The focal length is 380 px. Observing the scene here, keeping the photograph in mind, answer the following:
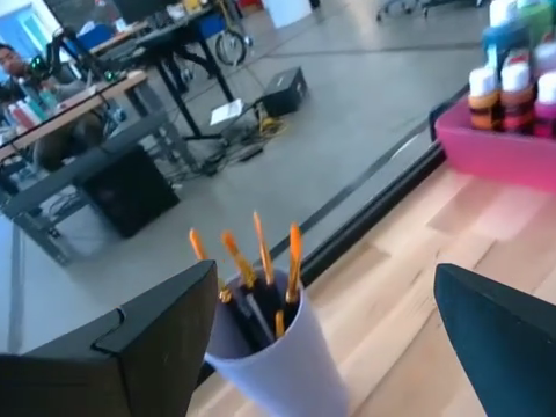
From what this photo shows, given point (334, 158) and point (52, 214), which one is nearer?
point (334, 158)

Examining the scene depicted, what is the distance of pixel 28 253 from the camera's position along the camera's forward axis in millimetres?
3087

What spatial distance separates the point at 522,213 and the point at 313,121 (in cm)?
261.8

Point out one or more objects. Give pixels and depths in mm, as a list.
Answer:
- lilac cup (279, 355): 221 mm

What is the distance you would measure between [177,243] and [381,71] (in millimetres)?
2176

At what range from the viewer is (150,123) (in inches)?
105.86

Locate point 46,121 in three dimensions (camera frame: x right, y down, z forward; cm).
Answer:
(-146.7, -55.6, 243.3)

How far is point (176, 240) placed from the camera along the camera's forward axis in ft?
7.654

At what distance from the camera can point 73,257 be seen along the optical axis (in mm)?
2706

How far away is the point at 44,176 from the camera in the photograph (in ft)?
8.743

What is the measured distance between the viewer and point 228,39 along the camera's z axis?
3155 mm

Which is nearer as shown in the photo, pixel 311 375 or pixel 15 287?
pixel 311 375

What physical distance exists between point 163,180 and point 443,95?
195.3 cm

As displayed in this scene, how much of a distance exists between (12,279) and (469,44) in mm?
3902

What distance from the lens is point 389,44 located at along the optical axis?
354.7 centimetres

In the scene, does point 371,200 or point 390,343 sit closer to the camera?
point 390,343

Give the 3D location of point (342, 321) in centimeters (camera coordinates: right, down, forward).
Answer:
(6.3, 11.1, 36.5)

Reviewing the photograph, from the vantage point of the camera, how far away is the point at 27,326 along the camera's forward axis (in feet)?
7.397
